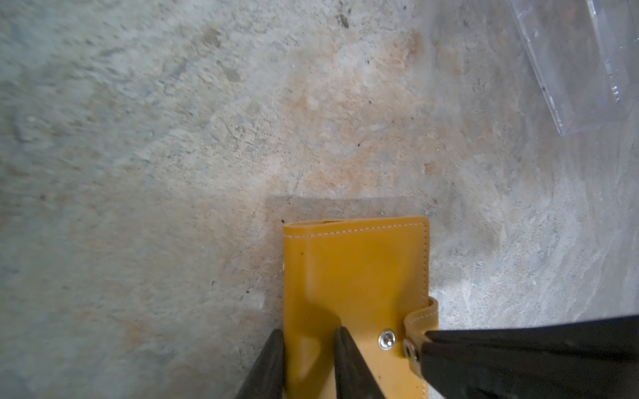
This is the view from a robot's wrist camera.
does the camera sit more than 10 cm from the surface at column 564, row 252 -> yes
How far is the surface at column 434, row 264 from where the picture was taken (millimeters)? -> 126
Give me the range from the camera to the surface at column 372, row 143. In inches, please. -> 4.2
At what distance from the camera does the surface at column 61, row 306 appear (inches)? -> 2.6
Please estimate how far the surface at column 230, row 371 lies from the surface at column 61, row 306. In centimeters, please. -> 5.7
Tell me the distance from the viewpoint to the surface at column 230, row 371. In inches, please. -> 3.3
